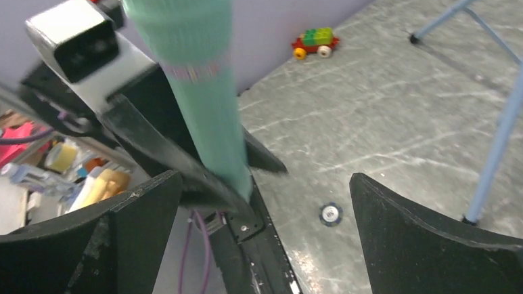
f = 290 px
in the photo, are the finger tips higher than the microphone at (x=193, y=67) No
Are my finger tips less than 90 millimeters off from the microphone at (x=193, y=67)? Yes
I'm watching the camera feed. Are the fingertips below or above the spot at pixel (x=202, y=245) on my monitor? Above
